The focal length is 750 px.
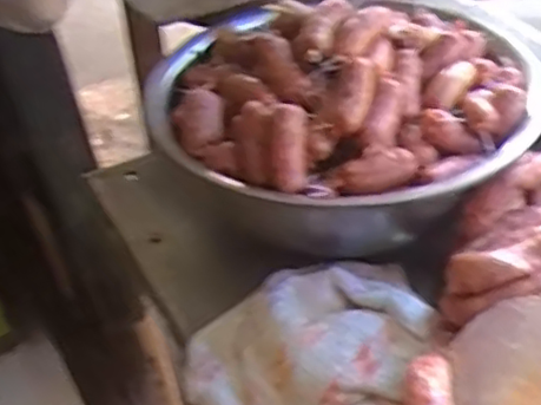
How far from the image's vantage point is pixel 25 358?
1.51 metres

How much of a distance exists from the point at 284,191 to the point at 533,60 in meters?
0.29

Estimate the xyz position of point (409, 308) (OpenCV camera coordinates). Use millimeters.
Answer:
(114, 87, 607)

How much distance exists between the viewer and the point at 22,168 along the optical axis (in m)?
1.32

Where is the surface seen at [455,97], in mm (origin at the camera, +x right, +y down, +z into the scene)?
(169, -96, 666)

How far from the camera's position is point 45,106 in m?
1.23

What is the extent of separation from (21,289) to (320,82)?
0.98 m

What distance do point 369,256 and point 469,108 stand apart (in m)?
0.16

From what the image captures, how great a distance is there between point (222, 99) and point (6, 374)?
1019mm

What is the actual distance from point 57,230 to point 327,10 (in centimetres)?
85.0

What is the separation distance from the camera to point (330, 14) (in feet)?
2.20

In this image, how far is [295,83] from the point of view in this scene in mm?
650

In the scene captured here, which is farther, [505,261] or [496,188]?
[496,188]

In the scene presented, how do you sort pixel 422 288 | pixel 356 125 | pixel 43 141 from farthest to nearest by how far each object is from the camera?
pixel 43 141 > pixel 422 288 > pixel 356 125

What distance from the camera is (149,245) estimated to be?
0.76 m

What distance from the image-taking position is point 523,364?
1.567 ft

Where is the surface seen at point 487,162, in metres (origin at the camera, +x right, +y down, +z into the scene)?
(0.180, -0.033, 0.602)

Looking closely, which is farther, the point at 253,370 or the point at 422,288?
the point at 422,288

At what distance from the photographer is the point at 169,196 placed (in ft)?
2.49

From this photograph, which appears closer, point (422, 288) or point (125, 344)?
point (422, 288)

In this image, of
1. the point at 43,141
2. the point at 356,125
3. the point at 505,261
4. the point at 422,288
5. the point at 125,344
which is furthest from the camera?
the point at 125,344

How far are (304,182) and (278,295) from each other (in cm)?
9.8

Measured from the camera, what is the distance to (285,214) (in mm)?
637
